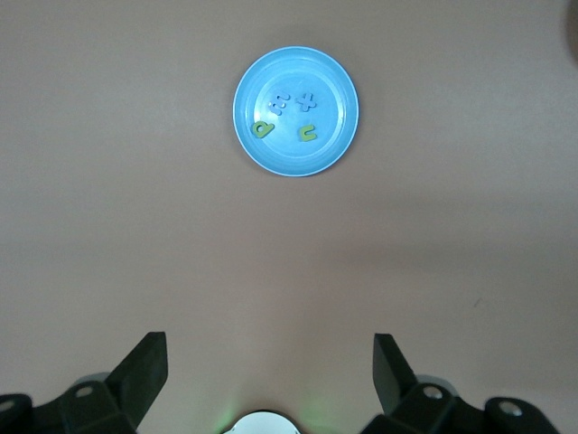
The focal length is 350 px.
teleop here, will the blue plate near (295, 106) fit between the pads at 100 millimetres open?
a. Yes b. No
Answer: b
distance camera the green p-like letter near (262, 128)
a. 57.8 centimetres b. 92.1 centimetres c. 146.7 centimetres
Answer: a
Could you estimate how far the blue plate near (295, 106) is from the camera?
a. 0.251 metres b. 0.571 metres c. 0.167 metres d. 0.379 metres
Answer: b
